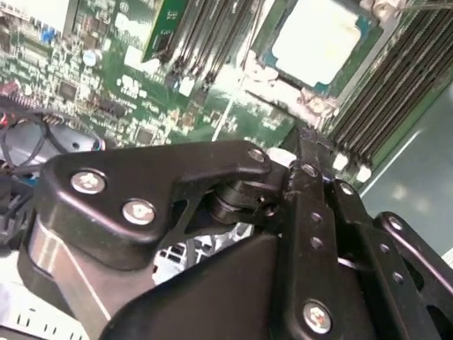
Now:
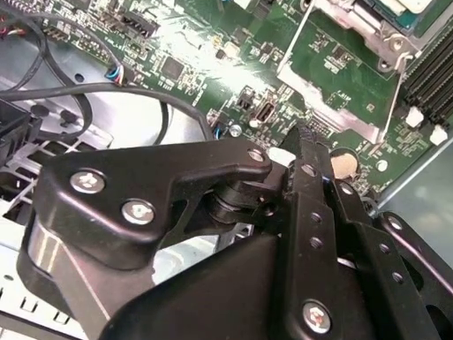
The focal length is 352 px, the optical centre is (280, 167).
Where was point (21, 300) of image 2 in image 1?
[44, 326]
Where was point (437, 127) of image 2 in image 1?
[363, 167]
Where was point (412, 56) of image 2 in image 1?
[332, 114]
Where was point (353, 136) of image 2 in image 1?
hidden
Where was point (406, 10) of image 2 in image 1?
[318, 82]
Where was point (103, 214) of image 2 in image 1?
on the gripper
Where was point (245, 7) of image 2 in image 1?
[188, 94]
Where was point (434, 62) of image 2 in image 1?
[351, 116]
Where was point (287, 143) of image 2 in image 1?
on the gripper
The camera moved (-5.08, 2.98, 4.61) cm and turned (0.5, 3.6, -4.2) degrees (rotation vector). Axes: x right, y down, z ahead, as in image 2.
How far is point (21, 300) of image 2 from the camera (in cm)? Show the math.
Same point in image 1: (44, 326)
Lens distortion: too large to triangulate
Depth ~ 19.6 cm
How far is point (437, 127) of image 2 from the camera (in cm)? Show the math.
Same point in image 1: (363, 167)
Lens distortion: small
Without the rotation = (363, 167) rotated by (-0.5, -3.6, 4.2) degrees = (340, 175)
Parallax in x = 340 - 437 = -97 px
Pixels from centre = 340 - 280 = 60 px
Depth = (focal length * move right - pixels from centre * move ahead) / parallax = (352 * (-5.08) - 60 * 4.61) / (-97) = (-1788.16 - 276.6) / (-97) = -2064.76 / (-97) = 21.3 cm
